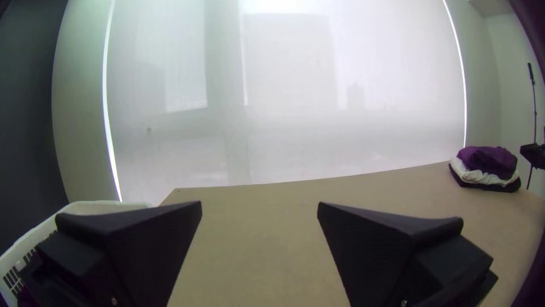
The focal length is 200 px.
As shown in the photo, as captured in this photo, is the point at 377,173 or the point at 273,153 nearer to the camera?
the point at 377,173

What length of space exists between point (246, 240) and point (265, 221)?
5.9cm

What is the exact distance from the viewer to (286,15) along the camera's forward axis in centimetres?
55.6

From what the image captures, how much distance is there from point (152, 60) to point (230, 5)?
349 millimetres

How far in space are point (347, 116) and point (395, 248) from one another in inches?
27.15

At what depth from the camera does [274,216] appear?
34.5 centimetres

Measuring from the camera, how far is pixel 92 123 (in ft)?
2.122

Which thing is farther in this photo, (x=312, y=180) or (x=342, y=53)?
(x=342, y=53)

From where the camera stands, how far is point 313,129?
2.168ft

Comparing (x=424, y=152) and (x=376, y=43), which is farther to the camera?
(x=424, y=152)

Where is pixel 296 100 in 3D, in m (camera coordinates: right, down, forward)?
(0.128, -0.193, 0.635)

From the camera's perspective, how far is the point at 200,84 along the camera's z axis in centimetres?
61.5

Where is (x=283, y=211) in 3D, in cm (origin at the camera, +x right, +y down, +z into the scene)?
(4.7, 10.3, 35.8)

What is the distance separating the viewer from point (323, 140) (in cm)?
67.1

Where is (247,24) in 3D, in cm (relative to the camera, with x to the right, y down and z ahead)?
(-4.0, -46.0, 56.4)

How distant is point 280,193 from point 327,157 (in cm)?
33.1

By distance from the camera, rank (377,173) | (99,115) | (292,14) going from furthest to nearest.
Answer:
(99,115) > (292,14) > (377,173)

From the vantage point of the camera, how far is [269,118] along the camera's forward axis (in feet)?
2.130

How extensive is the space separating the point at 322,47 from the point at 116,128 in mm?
859

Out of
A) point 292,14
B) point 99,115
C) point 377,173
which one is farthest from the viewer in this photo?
point 99,115

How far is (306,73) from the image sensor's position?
0.612 meters

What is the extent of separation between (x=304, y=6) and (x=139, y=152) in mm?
840

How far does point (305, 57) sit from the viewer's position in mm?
598
